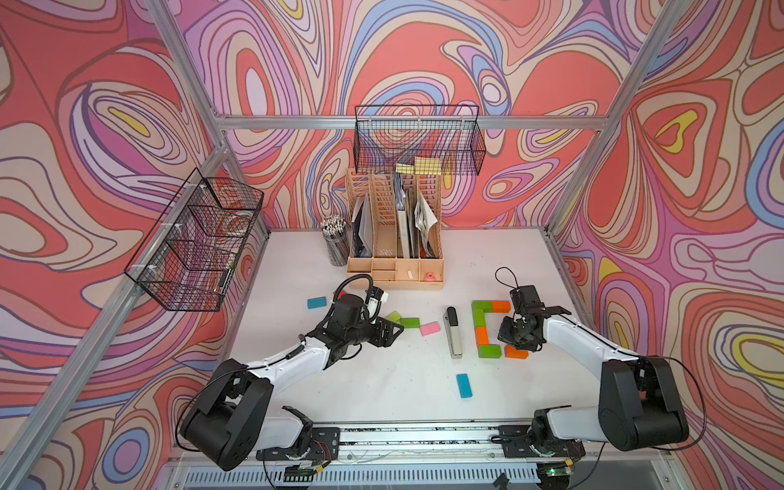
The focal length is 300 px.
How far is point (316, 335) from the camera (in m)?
0.65
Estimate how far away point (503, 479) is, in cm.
70.5
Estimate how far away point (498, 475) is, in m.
0.71
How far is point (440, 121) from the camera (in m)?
0.89
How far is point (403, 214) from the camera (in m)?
0.87
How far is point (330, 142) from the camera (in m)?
0.99
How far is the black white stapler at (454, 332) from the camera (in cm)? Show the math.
Physical size ≈ 15.6 cm
Edge pixels: (450, 306), (457, 359)
Size in pixels = sqrt((457 - 450)^2 + (359 - 306)^2) = 53 px
Distance = focal length * physical size / size in pixels = 300 * 15.6 / 53 = 88.3 cm
